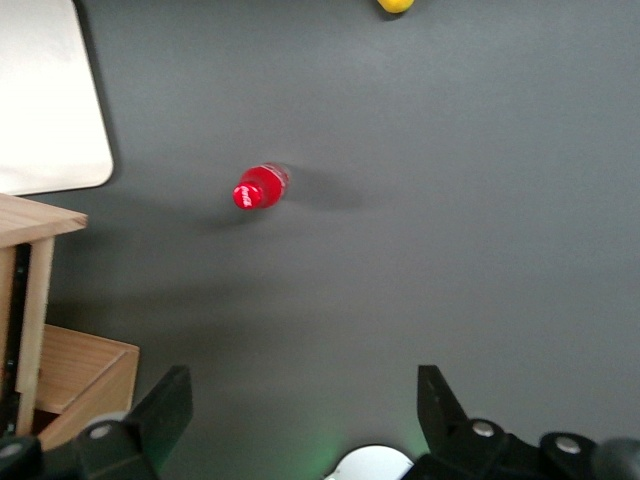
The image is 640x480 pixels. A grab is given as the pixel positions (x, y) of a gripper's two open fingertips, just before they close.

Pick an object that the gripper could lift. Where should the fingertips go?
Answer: [[243, 169], [273, 211]]

